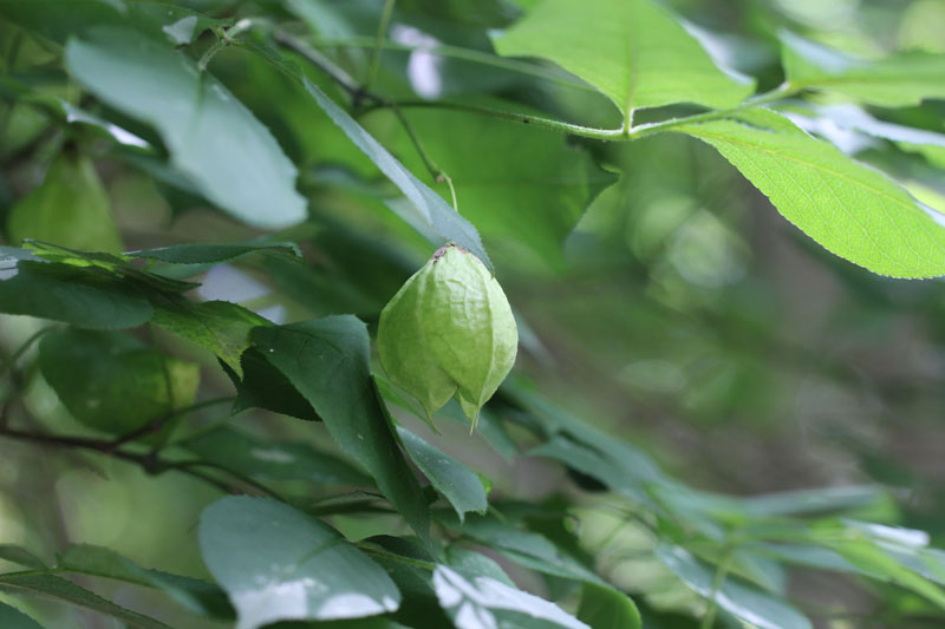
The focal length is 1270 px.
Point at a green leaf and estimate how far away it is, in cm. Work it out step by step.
Pixel: (193, 124)
Endpoints: (89, 34), (304, 218)
Apparent size = sqrt((304 - 89)^2 + (218 - 34)^2) = 283 px
Real size: about 5.3 cm
Depth = focal length * real size / apparent size = 1270 * 5.3 / 283 = 23.8 cm
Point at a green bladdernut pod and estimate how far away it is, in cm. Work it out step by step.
Pixel: (448, 333)
Endpoints: (450, 243), (471, 430)
Apparent size = sqrt((471 - 450)^2 + (430 - 243)^2) = 188 px
Real size: about 4.3 cm
Depth = focal length * real size / apparent size = 1270 * 4.3 / 188 = 29.0 cm
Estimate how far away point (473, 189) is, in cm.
41.4
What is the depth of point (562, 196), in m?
0.40
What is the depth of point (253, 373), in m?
0.30
